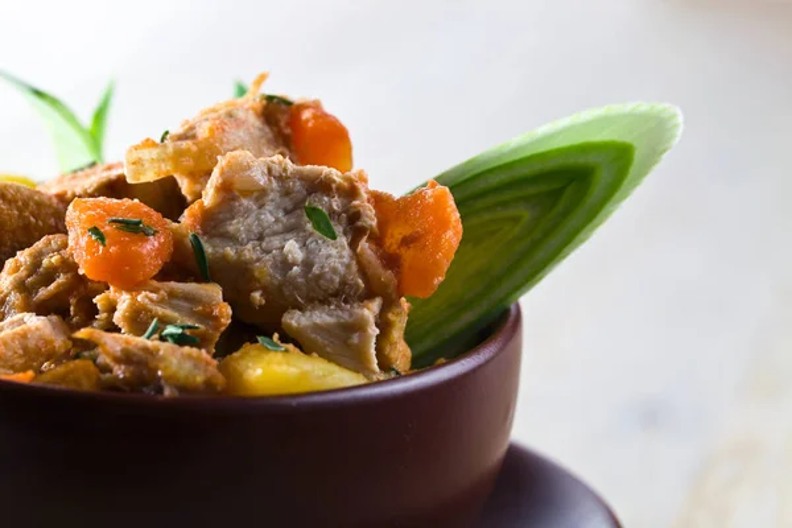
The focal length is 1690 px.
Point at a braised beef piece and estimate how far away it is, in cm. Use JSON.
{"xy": [300, 258], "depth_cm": 30.3}
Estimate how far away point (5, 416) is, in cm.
27.6
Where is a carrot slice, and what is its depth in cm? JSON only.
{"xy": [419, 236], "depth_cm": 31.4}
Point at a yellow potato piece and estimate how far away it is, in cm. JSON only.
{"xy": [283, 372], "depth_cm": 28.5}
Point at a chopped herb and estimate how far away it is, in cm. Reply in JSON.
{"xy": [199, 256], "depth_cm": 30.1}
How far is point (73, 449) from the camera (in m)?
0.277
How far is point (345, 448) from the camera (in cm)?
28.7
